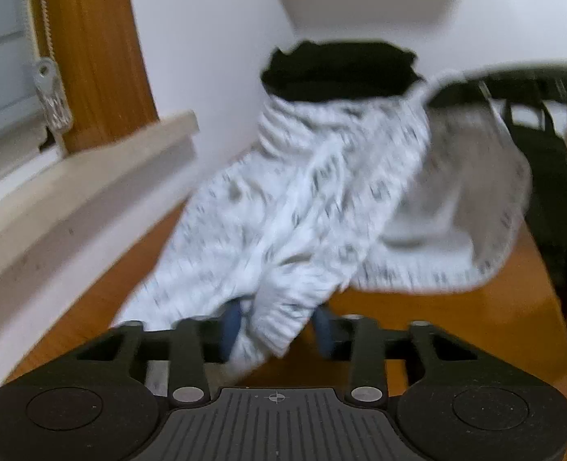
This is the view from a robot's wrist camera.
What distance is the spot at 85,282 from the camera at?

About 271 millimetres from the camera.

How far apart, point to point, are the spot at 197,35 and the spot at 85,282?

About 386 millimetres, straight-line.

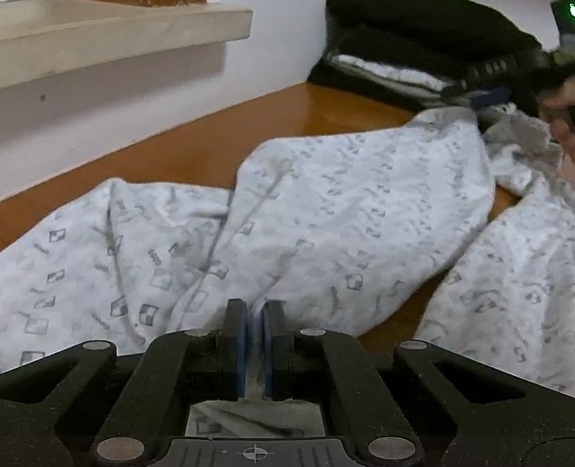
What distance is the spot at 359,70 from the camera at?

About 629 millimetres from the camera.

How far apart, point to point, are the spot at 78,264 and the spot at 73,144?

About 134 millimetres, straight-line.

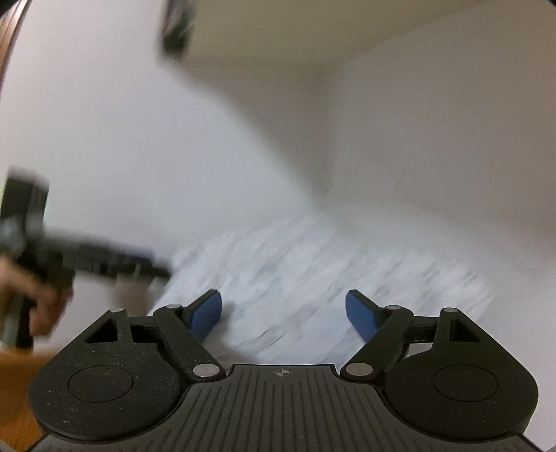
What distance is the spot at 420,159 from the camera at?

About 227 millimetres from the camera.

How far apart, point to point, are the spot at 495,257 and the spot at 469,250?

About 27 millimetres, straight-line.

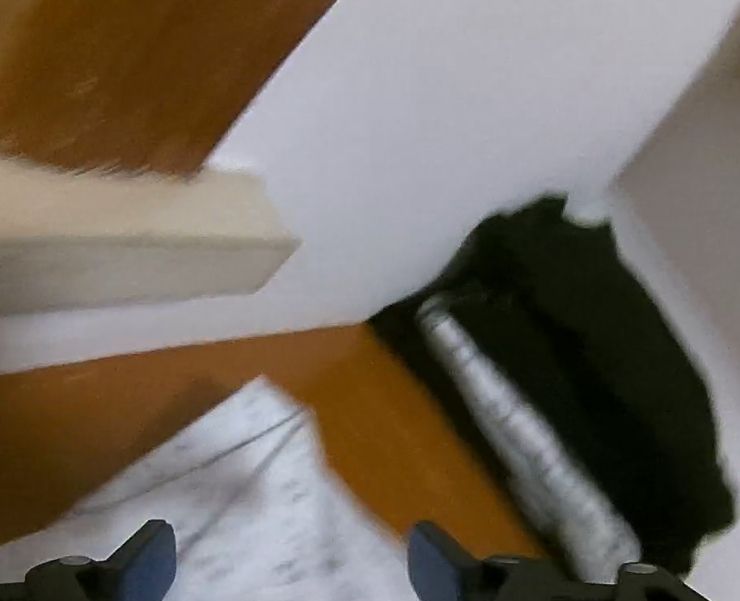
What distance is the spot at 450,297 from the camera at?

About 521 millimetres from the camera.

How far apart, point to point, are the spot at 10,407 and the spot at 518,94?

About 319 millimetres, straight-line.

